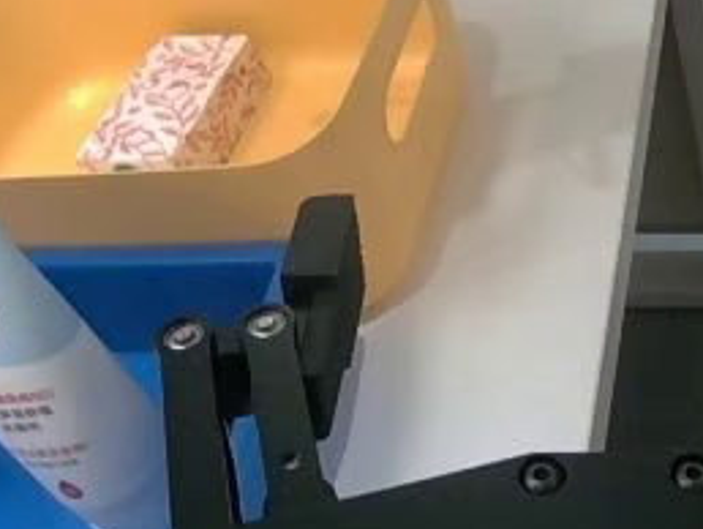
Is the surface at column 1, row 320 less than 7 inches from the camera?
No
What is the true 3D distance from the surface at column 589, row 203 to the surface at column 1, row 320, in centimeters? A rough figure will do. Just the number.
27
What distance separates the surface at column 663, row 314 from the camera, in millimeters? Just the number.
1324
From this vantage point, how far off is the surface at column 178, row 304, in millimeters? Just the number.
501
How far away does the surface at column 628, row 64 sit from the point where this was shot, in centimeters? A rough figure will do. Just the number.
58
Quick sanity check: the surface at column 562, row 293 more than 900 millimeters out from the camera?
No
